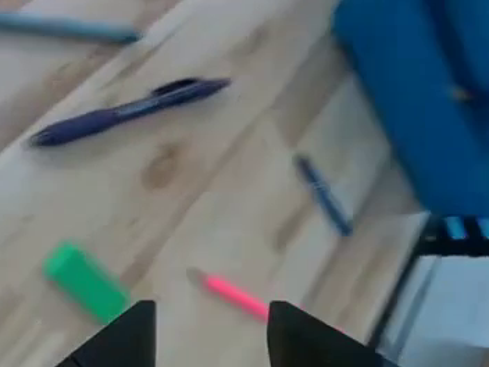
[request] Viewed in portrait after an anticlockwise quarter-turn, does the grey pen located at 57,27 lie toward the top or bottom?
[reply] bottom
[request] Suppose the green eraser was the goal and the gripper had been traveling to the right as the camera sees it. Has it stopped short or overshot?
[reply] overshot
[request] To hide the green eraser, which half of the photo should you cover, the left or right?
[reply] left
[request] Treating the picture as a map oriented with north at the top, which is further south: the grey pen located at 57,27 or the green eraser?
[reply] the green eraser
